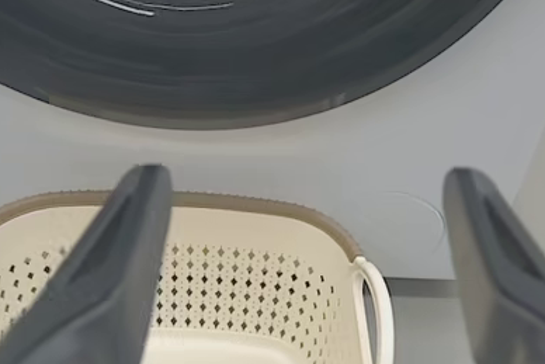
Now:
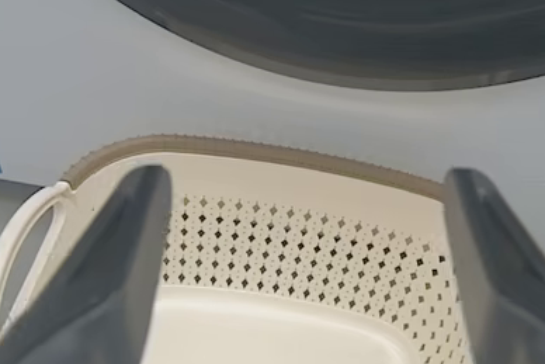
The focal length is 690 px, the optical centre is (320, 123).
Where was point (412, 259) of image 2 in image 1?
[287, 276]
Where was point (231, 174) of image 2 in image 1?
hidden
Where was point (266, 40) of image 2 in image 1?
[124, 98]
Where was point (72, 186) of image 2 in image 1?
out of view
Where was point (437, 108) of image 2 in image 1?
[288, 141]
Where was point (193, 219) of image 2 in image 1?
hidden
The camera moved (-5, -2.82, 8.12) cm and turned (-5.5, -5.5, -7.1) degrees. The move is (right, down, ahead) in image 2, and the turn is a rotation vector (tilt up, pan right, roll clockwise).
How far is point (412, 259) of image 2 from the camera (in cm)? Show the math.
In image 1: (287, 276)
Lens distortion: small
Without the rotation = (287, 276) rotated by (5.5, 5.5, 7.1) degrees = (339, 207)
Shift in x = 339 − 412 = -73 px
Pixels from centre = 339 − 320 = 19 px
Depth = (focal length × move right − pixels from centre × move ahead) / shift = (690 × (-5) − 19 × 8.12) / (-73) = (-3450 − 154.28) / (-73) = -3604.28 / (-73) = 49.4 cm
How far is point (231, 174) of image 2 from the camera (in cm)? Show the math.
In image 1: hidden, so can't triangulate
Depth ≈ 47.5 cm
